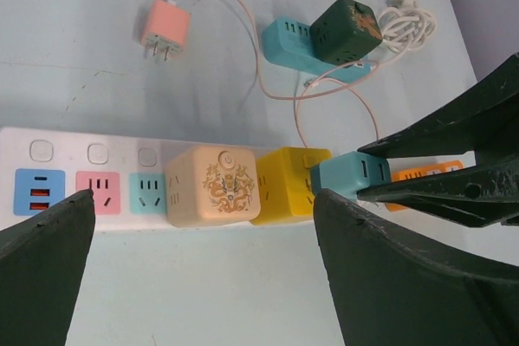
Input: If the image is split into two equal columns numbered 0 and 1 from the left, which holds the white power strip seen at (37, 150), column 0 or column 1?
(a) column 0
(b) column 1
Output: a
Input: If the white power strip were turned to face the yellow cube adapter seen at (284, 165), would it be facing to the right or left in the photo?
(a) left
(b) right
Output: b
